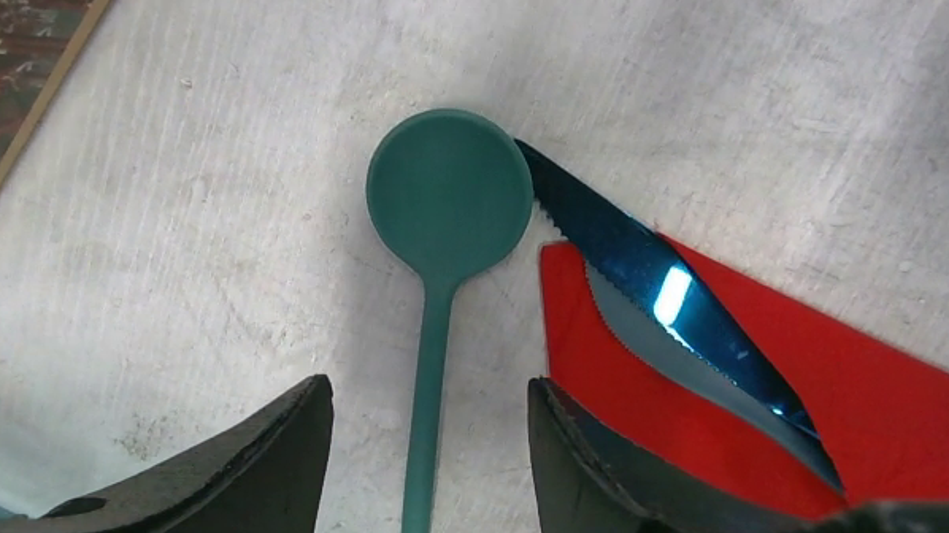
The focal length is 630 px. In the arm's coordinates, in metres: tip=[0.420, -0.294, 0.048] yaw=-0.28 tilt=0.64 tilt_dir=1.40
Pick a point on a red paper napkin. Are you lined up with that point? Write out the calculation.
Red paper napkin: pixel (887, 410)
Spot straight below the gripper: (444, 354)
Error right in the image ≈ 0.123 m
Error up in the image ≈ -0.012 m
Image right, in the arm's axes = (cos(yaw), sin(yaw)) = (cos(-0.28), sin(-0.28)) = (0.961, -0.276)
Image up, in the arm's axes = (-sin(yaw), cos(yaw)) = (0.276, 0.961)
Move = error right · image right + error up · image up = 0.123 · (0.961, -0.276) + (-0.012) · (0.276, 0.961) = (0.115, -0.045) m
New position = tip + move = (0.420, -0.294) + (0.115, -0.045) = (0.535, -0.339) m
Distance to move = √(0.115² + (-0.045)²) = 0.123 m
Lined up (within 0.02 m)? 0.123 ≥ 0.02, so no
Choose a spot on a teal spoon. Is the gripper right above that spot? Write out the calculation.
Teal spoon: pixel (449, 184)
Spot straight below the gripper: (444, 354)
Error right in the image ≈ 0.002 m
Error up in the image ≈ 0.047 m
Image right, in the arm's axes = (cos(yaw), sin(yaw)) = (cos(-0.28), sin(-0.28)) = (0.961, -0.276)
Image up, in the arm's axes = (-sin(yaw), cos(yaw)) = (0.276, 0.961)
Move = error right · image right + error up · image up = 0.002 · (0.961, -0.276) + 0.047 · (0.276, 0.961) = (0.015, 0.045) m
New position = tip + move = (0.420, -0.294) + (0.015, 0.045) = (0.435, -0.249) m
Distance to move = √(0.015² + 0.045²) = 0.047 m
Lined up (within 0.02 m)? 0.047 ≥ 0.02, so no
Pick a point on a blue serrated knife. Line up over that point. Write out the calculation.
Blue serrated knife: pixel (630, 254)
Spot straight below the gripper: (444, 354)
Error right in the image ≈ 0.050 m
Error up in the image ≈ 0.030 m
Image right, in the arm's axes = (cos(yaw), sin(yaw)) = (cos(-0.28), sin(-0.28)) = (0.961, -0.276)
Image up, in the arm's axes = (-sin(yaw), cos(yaw)) = (0.276, 0.961)
Move = error right · image right + error up · image up = 0.050 · (0.961, -0.276) + 0.030 · (0.276, 0.961) = (0.056, 0.015) m
New position = tip + move = (0.420, -0.294) + (0.056, 0.015) = (0.476, -0.279) m
Distance to move = √(0.056² + 0.015²) = 0.058 m
Lined up before the move (within 0.02 m)? 0.058 ≥ 0.02, so no
